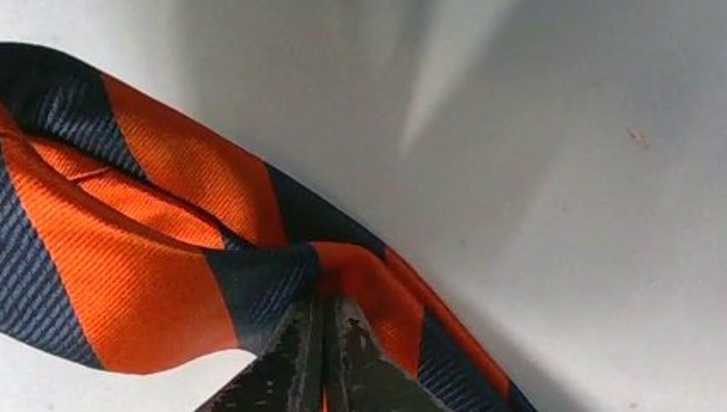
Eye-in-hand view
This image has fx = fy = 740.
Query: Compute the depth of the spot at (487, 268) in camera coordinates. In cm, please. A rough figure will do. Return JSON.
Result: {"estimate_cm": 14}
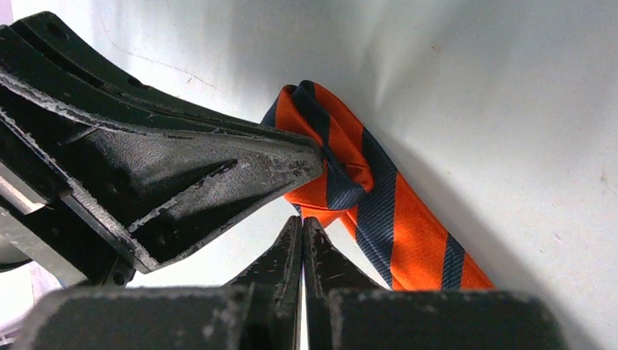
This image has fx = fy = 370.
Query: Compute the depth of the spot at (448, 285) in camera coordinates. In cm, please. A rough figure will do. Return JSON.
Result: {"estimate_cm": 14}
